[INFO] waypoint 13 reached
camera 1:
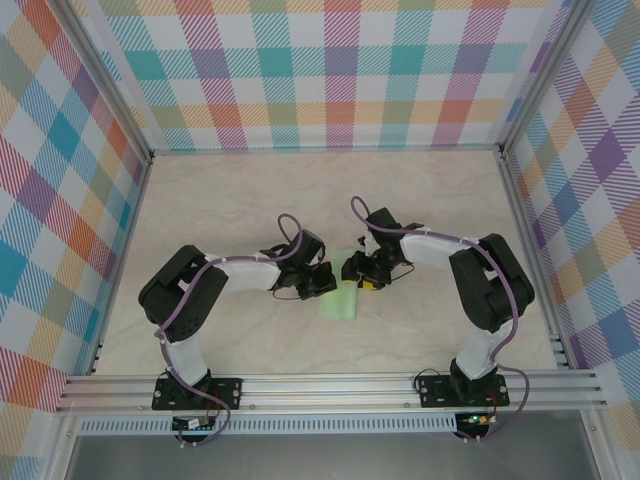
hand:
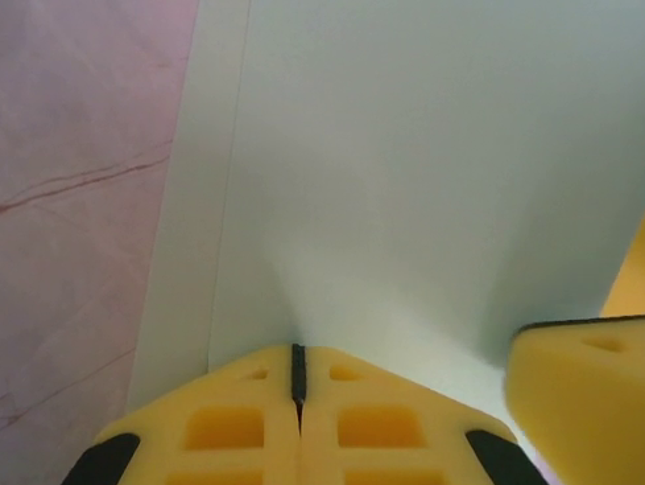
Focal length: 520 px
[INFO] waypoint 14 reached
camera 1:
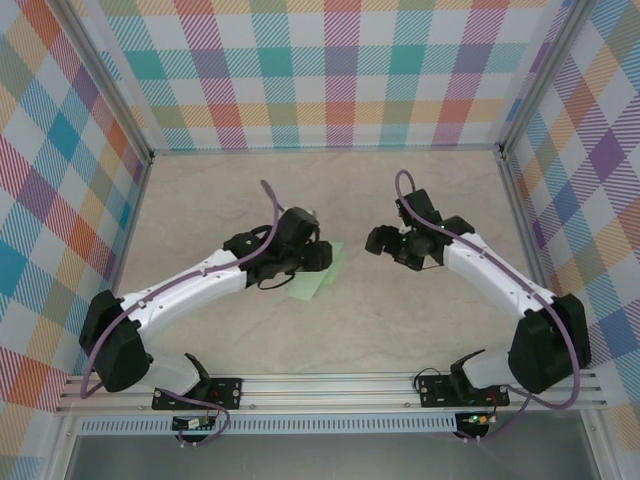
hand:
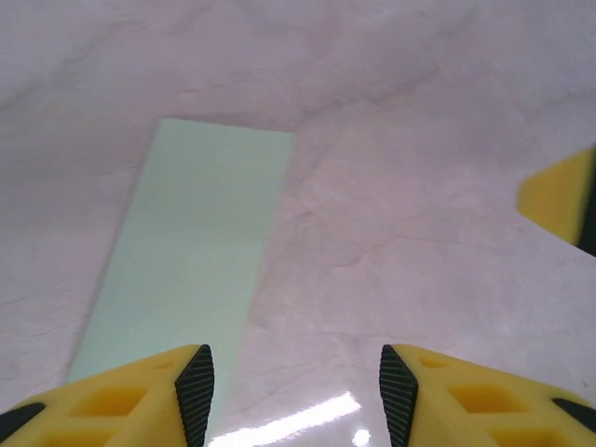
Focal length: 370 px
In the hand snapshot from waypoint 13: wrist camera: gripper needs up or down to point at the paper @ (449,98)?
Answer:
Should be up.
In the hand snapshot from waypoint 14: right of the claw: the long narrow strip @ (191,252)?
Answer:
No.
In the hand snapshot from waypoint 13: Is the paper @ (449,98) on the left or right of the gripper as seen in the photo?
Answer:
I'm going with right.
